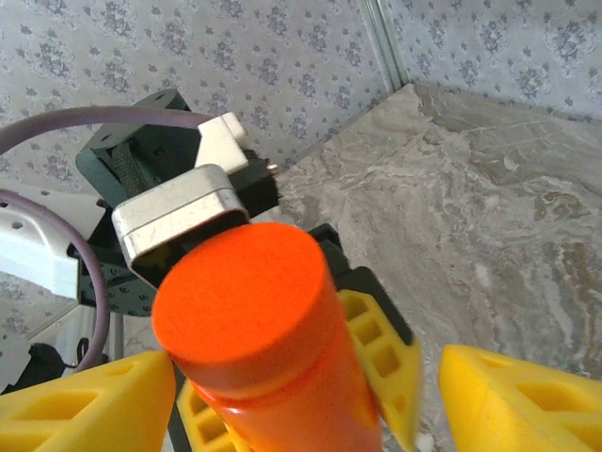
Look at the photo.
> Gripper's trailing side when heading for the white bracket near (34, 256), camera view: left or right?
right
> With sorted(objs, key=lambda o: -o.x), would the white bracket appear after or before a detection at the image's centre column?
after
